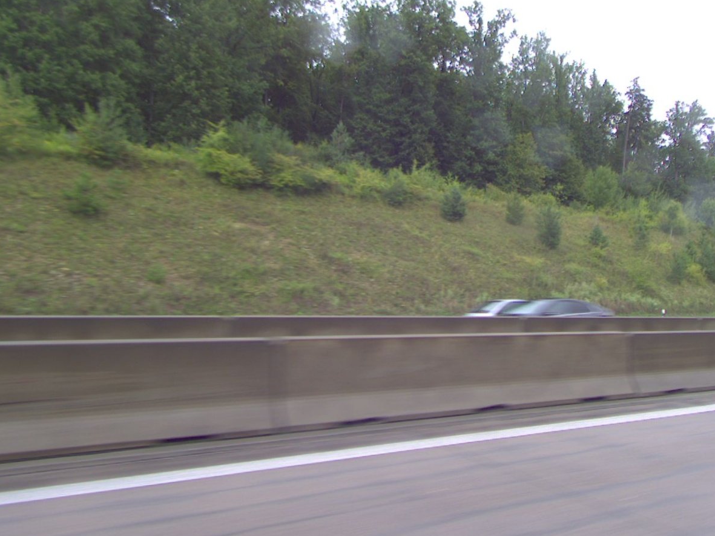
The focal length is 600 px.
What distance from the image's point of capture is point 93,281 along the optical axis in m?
27.9

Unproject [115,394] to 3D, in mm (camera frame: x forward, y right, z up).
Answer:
(6026, -2371, -1201)

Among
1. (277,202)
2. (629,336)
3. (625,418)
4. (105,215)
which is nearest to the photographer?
(625,418)

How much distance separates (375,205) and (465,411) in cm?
3657

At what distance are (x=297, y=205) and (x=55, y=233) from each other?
14.7 metres

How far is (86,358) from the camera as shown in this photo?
19.6ft

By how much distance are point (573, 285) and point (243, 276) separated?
24543mm

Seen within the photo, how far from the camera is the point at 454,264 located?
39698mm

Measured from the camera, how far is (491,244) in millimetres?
44651

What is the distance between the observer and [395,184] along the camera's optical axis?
45.8m

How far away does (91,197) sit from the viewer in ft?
107

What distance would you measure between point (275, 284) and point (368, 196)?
1527 centimetres

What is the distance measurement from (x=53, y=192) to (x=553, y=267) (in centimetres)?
3327

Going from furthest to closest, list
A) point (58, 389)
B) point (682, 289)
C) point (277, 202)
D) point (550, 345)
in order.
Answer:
point (682, 289)
point (277, 202)
point (550, 345)
point (58, 389)

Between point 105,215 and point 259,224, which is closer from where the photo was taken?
point 105,215

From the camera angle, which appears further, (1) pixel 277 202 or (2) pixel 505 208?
(2) pixel 505 208

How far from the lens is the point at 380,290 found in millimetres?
34658

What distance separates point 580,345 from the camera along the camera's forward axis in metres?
9.04

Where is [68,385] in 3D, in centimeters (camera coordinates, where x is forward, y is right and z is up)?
(587, -275, -108)

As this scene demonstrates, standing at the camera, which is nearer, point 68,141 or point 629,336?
point 629,336

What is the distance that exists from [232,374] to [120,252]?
25.7m

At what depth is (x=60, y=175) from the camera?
34.3 m

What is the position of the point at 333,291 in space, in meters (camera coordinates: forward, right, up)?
(32.63, -1.26, -1.27)
